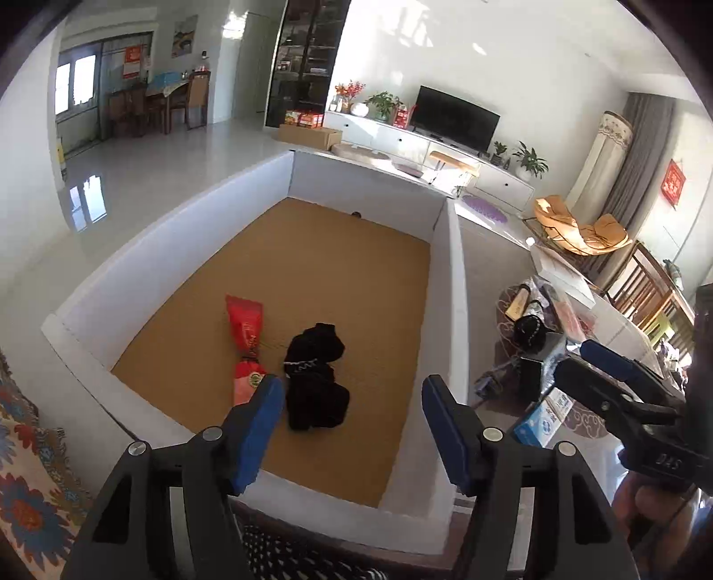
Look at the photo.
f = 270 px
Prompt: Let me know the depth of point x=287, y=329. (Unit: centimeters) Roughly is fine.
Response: 29 centimeters

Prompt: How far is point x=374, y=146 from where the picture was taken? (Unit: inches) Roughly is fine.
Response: 103 inches

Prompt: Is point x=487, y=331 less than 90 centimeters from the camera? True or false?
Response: True

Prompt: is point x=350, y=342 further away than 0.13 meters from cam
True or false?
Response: True

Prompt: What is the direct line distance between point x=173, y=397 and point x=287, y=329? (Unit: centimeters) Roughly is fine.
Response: 14 centimeters

